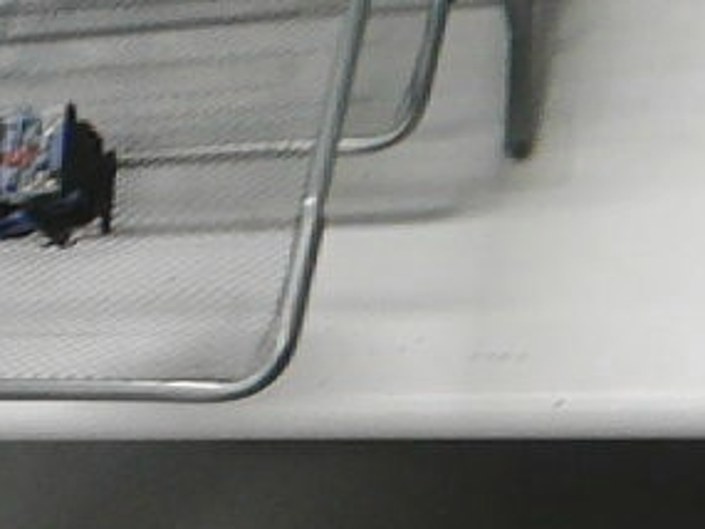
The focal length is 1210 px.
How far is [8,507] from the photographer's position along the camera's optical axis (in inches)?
57.75

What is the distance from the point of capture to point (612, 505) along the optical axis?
46.07 inches

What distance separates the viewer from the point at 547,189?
46.6 centimetres

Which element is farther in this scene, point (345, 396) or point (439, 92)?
point (439, 92)

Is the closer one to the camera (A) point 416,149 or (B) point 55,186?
(B) point 55,186

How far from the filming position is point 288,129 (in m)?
0.525

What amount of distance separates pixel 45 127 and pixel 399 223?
14.4cm

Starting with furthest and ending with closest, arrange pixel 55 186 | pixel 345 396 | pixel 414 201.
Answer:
pixel 414 201, pixel 345 396, pixel 55 186

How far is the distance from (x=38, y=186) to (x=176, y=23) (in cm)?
21.4

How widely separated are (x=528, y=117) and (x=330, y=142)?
0.162 metres

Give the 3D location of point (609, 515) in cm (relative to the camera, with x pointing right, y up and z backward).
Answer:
(25.1, -24.6, -116.7)

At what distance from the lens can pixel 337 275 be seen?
478 millimetres

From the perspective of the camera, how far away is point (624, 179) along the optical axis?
1.498ft

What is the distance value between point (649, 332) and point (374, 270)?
11.2 centimetres

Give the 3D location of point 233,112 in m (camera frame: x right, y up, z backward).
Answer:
(-0.051, 0.066, -0.540)

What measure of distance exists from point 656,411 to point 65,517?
113.6 centimetres

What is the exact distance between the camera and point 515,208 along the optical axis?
466 millimetres

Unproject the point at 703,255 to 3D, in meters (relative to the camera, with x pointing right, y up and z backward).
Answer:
(0.126, 0.003, -0.427)

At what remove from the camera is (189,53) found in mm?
569

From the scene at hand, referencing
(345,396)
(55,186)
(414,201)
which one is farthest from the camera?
(414,201)

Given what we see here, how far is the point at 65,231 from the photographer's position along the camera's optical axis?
0.399m

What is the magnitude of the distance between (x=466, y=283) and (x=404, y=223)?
0.041 m
